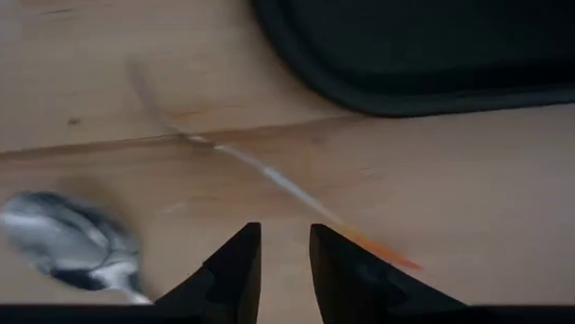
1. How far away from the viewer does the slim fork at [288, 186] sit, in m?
0.170 m, roughly.
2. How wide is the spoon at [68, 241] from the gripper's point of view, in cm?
Just about 3.9 cm.
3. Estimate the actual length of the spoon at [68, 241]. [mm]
68 mm, roughly.
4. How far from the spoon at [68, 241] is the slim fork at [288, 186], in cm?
Around 10.6 cm.
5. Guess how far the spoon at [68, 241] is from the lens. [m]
Roughly 0.152 m.
